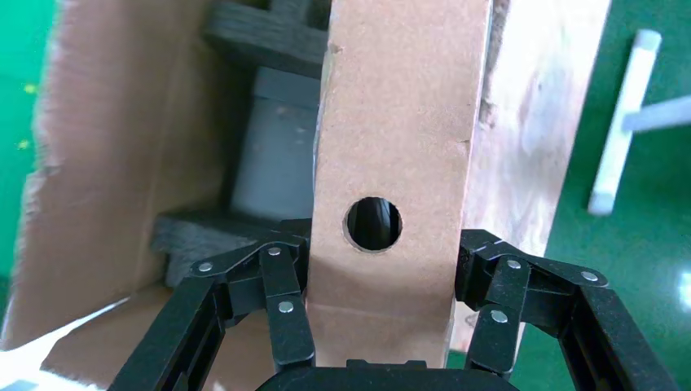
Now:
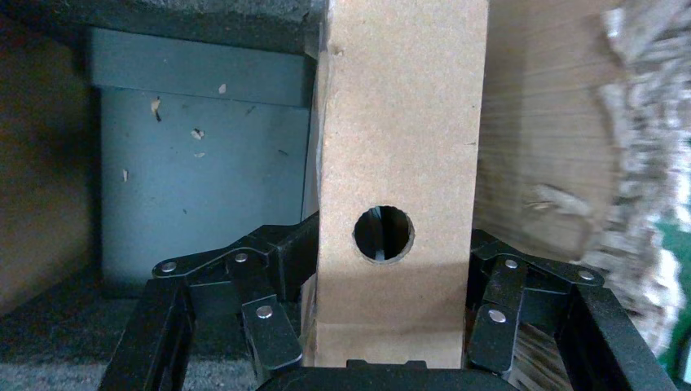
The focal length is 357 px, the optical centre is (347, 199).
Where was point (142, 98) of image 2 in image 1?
[274, 105]
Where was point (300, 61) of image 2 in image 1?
hidden
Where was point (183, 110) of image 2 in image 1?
[297, 115]
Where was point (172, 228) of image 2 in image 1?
[274, 185]
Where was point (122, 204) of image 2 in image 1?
[250, 164]
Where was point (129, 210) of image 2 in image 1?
[253, 169]
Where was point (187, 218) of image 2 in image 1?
[284, 180]
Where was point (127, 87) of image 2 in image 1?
[269, 98]
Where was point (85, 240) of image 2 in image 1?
[225, 182]
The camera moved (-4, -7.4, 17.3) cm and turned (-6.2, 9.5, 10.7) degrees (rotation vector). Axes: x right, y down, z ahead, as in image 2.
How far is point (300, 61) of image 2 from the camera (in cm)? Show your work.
Match in image 1: hidden, so can't triangulate
Depth by eye ≈ 30.3 cm
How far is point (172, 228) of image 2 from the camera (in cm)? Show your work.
Match in image 1: (274, 185)
Lens distortion: small
With the camera's turn undone = (274, 185) rotated by (6.2, -9.5, -10.7) degrees = (204, 165)
Parallax in y = 165 - 228 = -63 px
Pixels from centre = 165 - 199 = -34 px
Depth = (focal length · move down - pixels from centre · move ahead) / parallax = (357 · (-7.4) - (-34) · 17.3) / (-63) = (-2641.8 - (-588.2)) / (-63) = -2053.6 / (-63) = 32.6 cm
